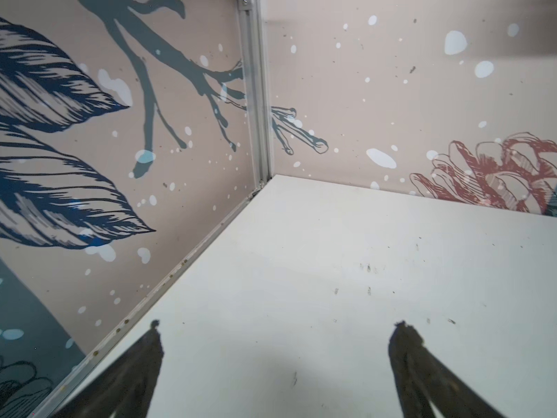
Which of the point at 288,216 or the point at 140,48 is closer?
the point at 140,48

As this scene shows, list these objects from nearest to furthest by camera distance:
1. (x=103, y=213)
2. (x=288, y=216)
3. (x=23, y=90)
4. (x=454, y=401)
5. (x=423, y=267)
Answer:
(x=454, y=401)
(x=23, y=90)
(x=103, y=213)
(x=423, y=267)
(x=288, y=216)

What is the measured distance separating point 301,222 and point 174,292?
0.219m

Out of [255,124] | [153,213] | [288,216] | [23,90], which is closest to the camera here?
[23,90]

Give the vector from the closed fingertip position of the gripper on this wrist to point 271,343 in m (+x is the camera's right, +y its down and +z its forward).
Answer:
(-0.005, 0.082, 0.152)

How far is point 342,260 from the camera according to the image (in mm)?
336

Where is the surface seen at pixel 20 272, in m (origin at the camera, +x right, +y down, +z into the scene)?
(-0.247, 0.057, 0.220)

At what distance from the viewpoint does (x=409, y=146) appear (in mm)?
470

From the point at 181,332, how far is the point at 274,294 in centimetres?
11.1

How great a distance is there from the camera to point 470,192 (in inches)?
18.21

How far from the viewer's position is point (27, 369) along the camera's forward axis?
237mm

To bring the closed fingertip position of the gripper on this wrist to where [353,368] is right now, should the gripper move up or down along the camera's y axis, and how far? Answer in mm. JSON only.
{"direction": "down", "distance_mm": 91}

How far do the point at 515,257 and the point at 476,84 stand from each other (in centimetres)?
26.3

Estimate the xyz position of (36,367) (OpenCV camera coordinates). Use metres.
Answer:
(-0.255, 0.156, 0.244)

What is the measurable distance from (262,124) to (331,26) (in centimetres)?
21.6

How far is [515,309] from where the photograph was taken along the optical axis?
266mm

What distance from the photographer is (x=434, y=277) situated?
0.304 meters

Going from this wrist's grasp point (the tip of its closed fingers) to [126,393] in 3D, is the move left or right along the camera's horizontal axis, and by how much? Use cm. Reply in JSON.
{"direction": "left", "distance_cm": 4.5}

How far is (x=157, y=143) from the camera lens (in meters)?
0.332

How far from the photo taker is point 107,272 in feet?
0.970

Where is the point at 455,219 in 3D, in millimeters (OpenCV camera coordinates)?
(295, 16, 398)

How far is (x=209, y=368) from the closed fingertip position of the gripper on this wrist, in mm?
178

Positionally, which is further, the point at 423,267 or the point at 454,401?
the point at 423,267

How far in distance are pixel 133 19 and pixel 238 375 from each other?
0.389 m

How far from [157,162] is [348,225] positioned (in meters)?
0.313

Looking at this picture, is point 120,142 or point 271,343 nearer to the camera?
point 271,343

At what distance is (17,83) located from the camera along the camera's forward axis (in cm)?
19.7
